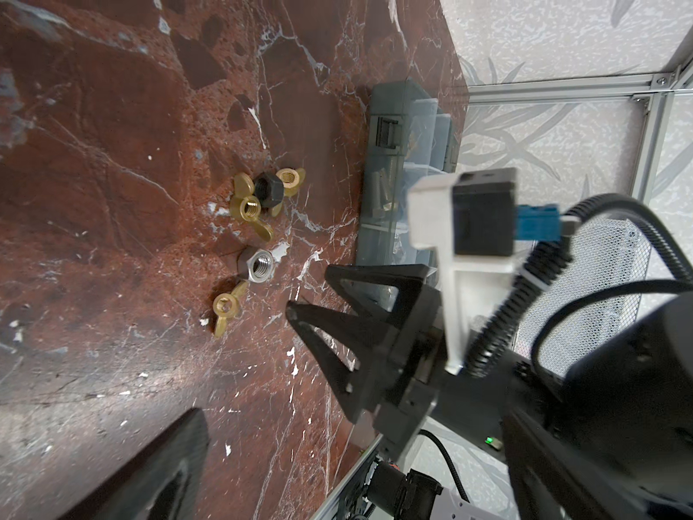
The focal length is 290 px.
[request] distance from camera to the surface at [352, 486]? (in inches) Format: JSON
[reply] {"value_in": 18.7}
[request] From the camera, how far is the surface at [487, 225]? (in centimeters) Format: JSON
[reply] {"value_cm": 11.8}
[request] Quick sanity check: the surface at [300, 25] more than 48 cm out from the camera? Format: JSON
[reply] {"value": false}
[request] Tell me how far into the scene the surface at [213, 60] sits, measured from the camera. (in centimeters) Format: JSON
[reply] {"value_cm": 17.4}
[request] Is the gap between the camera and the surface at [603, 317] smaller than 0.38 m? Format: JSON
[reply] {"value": false}
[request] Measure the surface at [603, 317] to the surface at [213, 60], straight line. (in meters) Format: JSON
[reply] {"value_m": 0.761}
